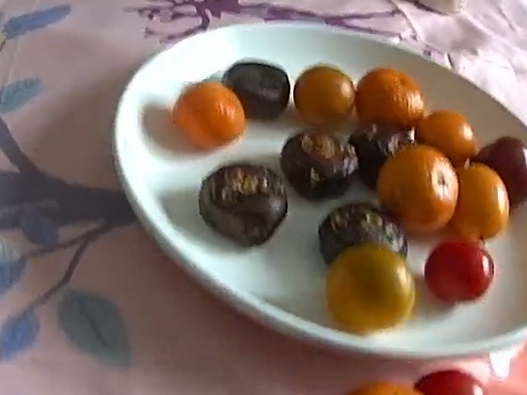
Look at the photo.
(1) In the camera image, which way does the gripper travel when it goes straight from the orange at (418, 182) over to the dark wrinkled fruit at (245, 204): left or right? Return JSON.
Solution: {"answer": "left"}
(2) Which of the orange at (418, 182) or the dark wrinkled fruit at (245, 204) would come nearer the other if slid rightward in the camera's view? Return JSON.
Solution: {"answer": "the dark wrinkled fruit"}
